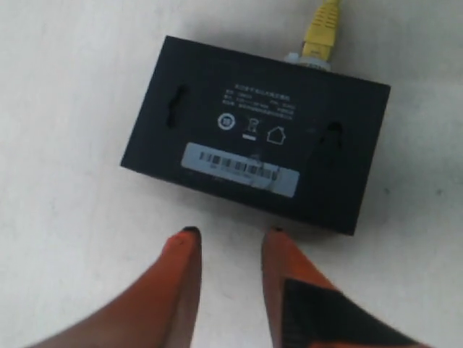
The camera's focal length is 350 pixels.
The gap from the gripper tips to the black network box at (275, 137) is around 0.041 meters.
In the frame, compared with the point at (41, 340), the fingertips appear higher.
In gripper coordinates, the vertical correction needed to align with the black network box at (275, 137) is 0.036 meters up.
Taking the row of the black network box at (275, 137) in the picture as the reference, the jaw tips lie below it.
